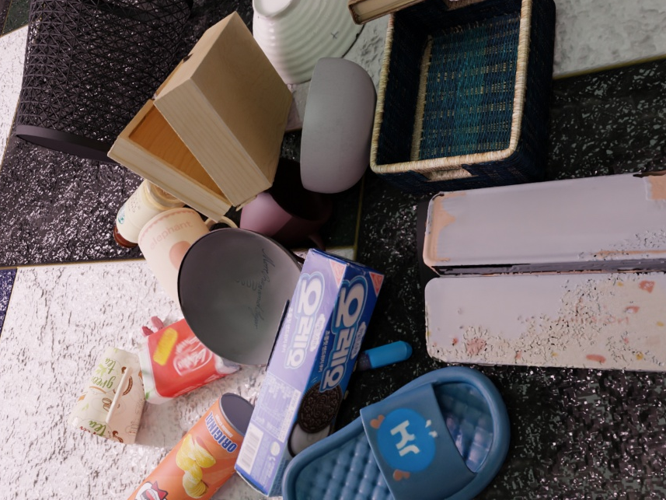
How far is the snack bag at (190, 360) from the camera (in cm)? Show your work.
Opposite edges: (140, 366), (240, 366)
Actual size ≈ 11.2 cm
Apparent size = 240 - 140 = 100 px
Focal length ≈ 710 px
Depth = focal length × actual size / apparent size = 710 × 11.2 / 100 = 79.5 cm
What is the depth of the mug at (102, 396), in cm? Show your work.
Opposite edges: (128, 351), (99, 435)
Actual size ≈ 10.3 cm
Apparent size = √((128 - 99)² + (435 - 351)²) = 89 px
Depth = focal length × actual size / apparent size = 710 × 10.3 / 89 = 82.2 cm
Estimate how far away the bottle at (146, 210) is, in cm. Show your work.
Opposite edges: (164, 191), (120, 245)
Actual size ≈ 8.7 cm
Apparent size = √((164 - 120)² + (245 - 191)²) = 70 px
Depth = focal length × actual size / apparent size = 710 × 8.7 / 70 = 88.2 cm
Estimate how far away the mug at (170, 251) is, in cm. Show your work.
Opposite edges: (227, 218), (168, 294)
Actual size ≈ 11.2 cm
Apparent size = √((227 - 168)² + (294 - 218)²) = 96 px
Depth = focal length × actual size / apparent size = 710 × 11.2 / 96 = 82.8 cm
